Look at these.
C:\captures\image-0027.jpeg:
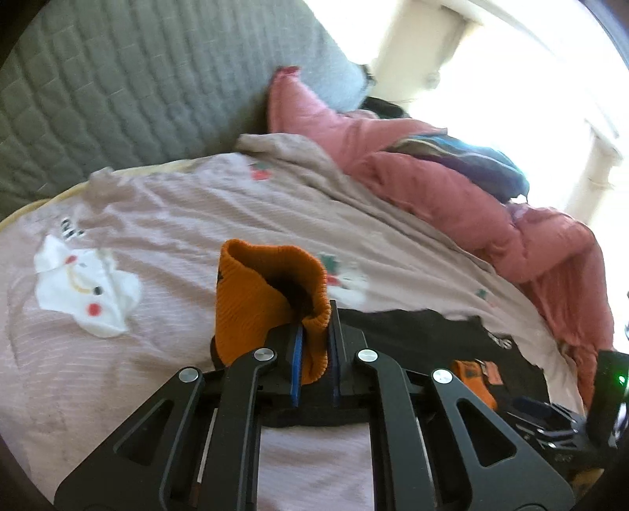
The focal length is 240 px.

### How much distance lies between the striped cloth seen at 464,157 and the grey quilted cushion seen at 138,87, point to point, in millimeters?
797 millimetres

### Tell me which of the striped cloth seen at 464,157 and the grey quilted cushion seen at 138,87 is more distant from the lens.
the striped cloth

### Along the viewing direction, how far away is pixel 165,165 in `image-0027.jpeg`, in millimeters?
351 millimetres

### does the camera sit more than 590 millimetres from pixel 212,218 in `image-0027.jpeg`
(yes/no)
no

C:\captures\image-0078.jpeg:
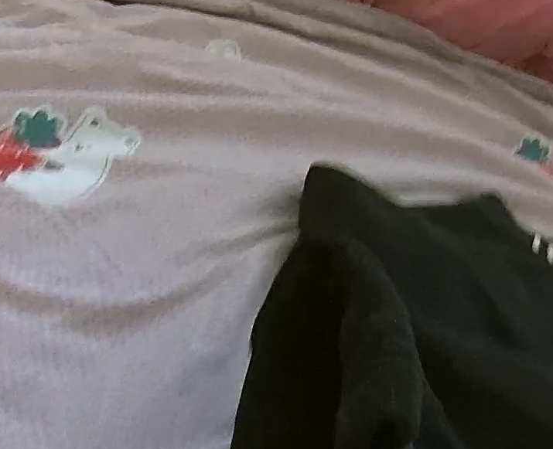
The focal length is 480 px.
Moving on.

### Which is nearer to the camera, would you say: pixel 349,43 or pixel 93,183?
pixel 93,183

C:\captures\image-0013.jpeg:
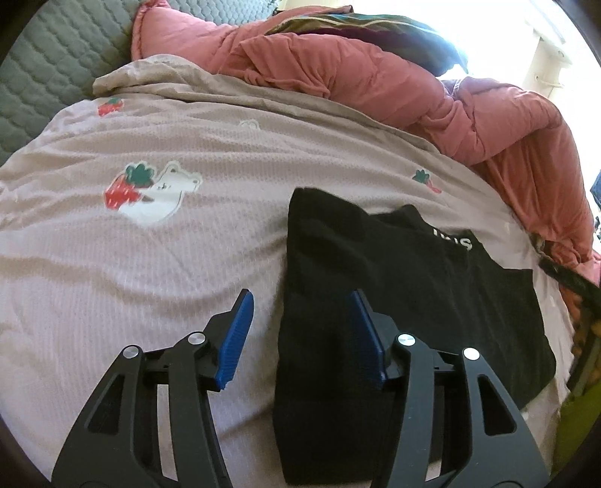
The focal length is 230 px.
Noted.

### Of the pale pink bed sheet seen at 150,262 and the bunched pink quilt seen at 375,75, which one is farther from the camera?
the bunched pink quilt

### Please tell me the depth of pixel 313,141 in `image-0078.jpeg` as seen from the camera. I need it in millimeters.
325 millimetres

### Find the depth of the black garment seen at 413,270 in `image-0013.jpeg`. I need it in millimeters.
175 millimetres

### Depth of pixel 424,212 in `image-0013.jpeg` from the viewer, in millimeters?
288 millimetres

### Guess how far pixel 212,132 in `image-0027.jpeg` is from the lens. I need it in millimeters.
469 millimetres

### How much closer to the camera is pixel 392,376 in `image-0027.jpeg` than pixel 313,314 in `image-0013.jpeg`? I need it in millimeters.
72 millimetres

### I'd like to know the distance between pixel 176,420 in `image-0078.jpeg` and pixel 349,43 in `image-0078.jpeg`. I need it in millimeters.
408 millimetres

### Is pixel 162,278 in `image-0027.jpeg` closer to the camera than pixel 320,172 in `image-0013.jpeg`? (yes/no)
yes

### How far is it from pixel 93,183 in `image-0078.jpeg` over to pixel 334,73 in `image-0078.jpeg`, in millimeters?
248 millimetres

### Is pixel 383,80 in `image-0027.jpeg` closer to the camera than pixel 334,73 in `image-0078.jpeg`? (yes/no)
no

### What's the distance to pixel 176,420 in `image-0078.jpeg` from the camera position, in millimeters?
167 millimetres

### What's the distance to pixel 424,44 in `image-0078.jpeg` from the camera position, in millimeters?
471 millimetres

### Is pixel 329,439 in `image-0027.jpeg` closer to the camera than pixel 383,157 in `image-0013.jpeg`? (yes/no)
yes

